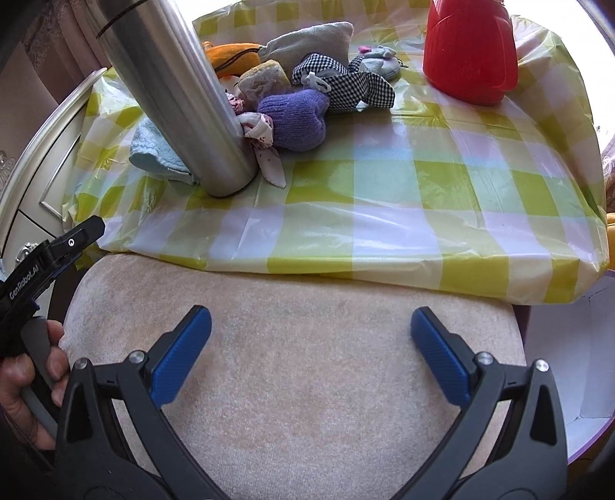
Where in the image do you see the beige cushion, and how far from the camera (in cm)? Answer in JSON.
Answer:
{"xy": [300, 365], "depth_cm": 11.3}

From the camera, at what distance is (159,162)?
0.199 meters

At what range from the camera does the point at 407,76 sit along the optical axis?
0.278 meters

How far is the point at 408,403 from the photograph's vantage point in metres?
0.089

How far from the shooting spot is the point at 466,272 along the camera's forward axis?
124 mm

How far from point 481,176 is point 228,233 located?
236mm

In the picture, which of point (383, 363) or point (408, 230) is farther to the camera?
point (408, 230)

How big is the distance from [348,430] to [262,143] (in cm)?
21.8

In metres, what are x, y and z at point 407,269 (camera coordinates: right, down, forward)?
(0.058, 0.018, 0.133)

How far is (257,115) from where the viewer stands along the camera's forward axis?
0.177 metres

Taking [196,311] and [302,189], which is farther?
[302,189]

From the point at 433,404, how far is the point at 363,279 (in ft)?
0.284

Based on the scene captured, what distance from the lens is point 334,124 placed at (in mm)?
239

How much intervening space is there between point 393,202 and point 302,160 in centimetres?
9.6

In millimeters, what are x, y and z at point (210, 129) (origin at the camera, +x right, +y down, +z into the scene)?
(-77, -83, 154)

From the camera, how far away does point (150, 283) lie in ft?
0.554

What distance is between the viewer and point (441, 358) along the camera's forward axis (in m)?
0.075

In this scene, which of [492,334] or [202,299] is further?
[202,299]
